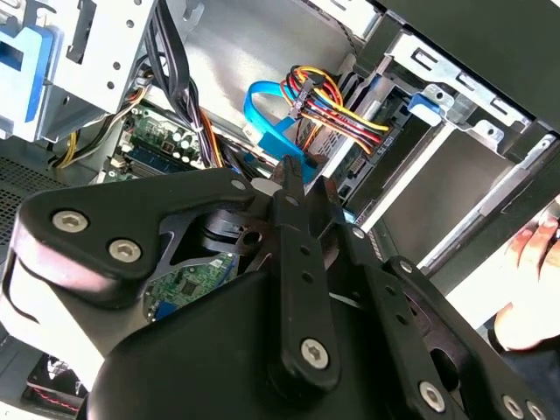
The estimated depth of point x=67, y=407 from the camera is 30.2 centimetres.
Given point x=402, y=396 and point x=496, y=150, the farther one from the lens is point x=496, y=150.
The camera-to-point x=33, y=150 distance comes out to 33.6 centimetres.
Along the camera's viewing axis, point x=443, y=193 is 25.4 centimetres out.
